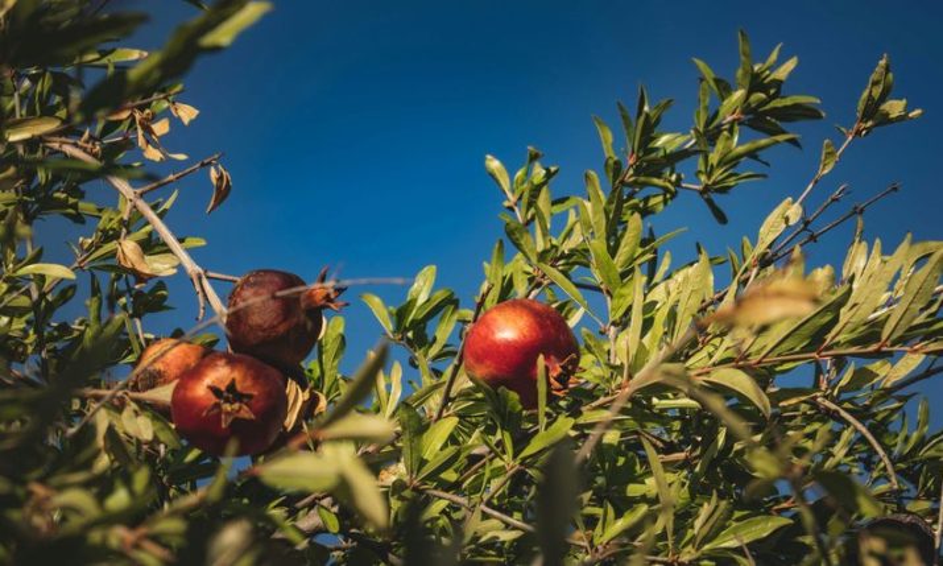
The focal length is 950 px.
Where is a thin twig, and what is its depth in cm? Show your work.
Pixel: (161, 231)
Edges: (61, 143), (224, 319)
Apparent span = √((224 - 61)² + (319 - 143)²) = 240 px
True span ≈ 17.7 cm
Distance = focal length · true span / apparent span = 950 · 17.7 / 240 = 70.1 cm
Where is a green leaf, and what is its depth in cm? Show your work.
Pixel: (661, 488)
Edges: (646, 438), (673, 545)
Apparent span = √((673 - 646)² + (545 - 438)²) = 110 px
True span ≈ 6.9 cm
Distance = focal length · true span / apparent span = 950 · 6.9 / 110 = 59.6 cm
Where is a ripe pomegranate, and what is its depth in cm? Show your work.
Pixel: (277, 315)
Edges: (227, 331), (343, 290)
Apparent span = √((343 - 227)² + (331 - 290)²) = 123 px
True span ≈ 8.9 cm
Distance = focal length · true span / apparent span = 950 · 8.9 / 123 = 68.7 cm
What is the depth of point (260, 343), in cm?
67.4
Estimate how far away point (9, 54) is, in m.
0.454
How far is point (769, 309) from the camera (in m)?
0.380
